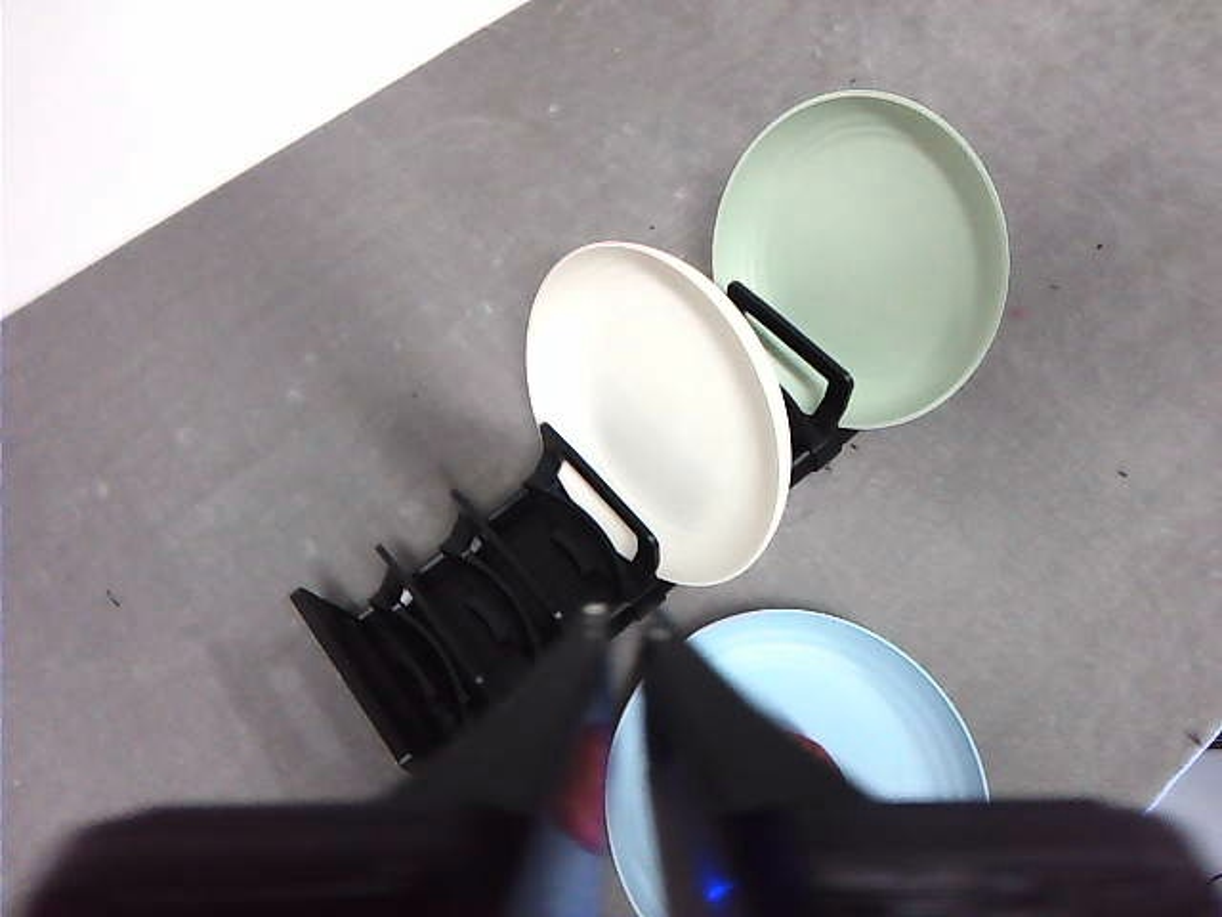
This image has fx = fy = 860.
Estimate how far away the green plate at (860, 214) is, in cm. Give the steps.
True span: about 19.1 cm
Opposite edges: (767, 128), (976, 366)
Span in pixels = sqrt((976 - 767)^2 + (366 - 128)^2) = 317 px
Depth = focal length * true span / span in pixels = 860 * 19.1 / 317 = 51.8 cm
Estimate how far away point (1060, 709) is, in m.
0.495
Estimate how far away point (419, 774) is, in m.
0.082
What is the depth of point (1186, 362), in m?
0.589
